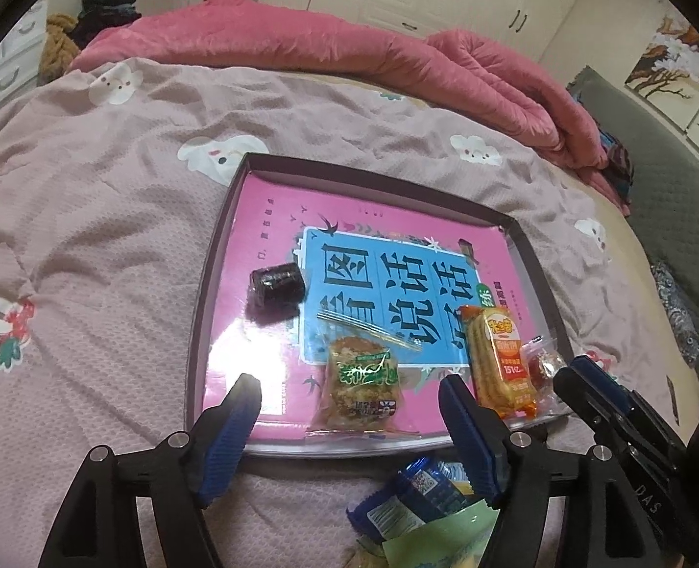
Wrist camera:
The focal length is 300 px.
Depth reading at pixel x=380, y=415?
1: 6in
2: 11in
1
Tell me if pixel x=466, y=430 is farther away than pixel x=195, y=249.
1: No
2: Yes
1
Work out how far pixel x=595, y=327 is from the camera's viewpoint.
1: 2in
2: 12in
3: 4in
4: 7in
2
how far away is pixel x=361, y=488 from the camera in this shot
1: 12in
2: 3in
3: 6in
3
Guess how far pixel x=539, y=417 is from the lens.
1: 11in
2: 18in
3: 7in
3
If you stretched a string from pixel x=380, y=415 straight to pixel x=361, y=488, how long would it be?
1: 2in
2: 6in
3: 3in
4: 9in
1
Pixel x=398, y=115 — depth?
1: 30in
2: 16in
2
